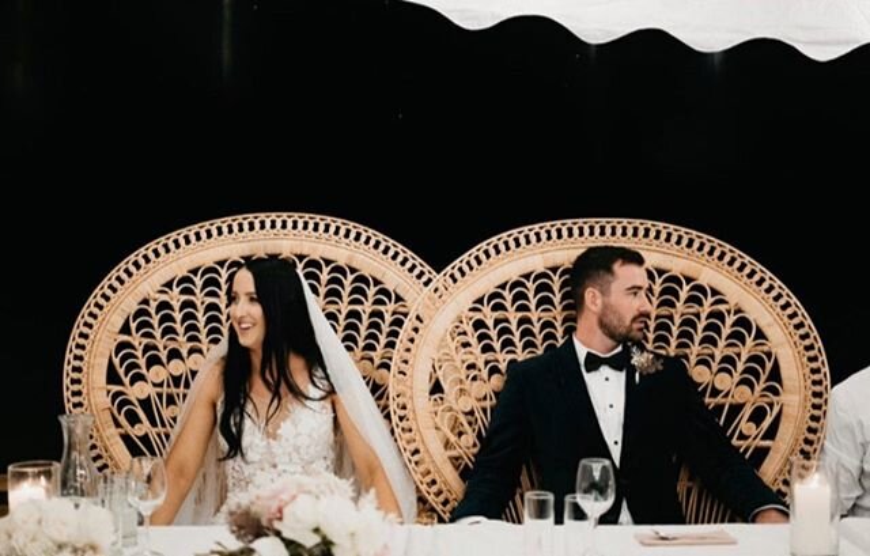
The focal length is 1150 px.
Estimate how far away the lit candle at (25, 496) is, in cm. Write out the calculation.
Opposite edges: (8, 504), (46, 489)
Actual size ≈ 7.7 cm
Size in pixels = √((46 − 8)² + (504 − 489)²) = 41 px
Distance = focal length × actual size ÷ size in pixels = 1150 × 7.7 ÷ 41 = 216.0 cm
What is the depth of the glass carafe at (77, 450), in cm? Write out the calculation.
Opposite edges: (77, 413), (79, 498)
Actual size ≈ 18.8 cm
Size in pixels = √((79 − 77)² + (498 − 413)²) = 85 px
Distance = focal length × actual size ÷ size in pixels = 1150 × 18.8 ÷ 85 = 254.4 cm
